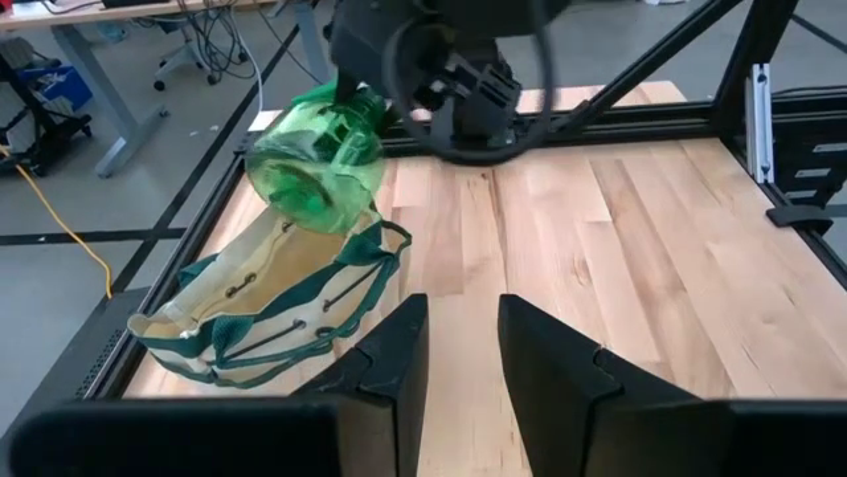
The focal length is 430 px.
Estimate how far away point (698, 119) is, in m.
0.634
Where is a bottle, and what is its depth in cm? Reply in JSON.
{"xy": [315, 159], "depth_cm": 28.1}
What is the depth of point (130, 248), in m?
1.856
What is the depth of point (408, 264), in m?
0.505
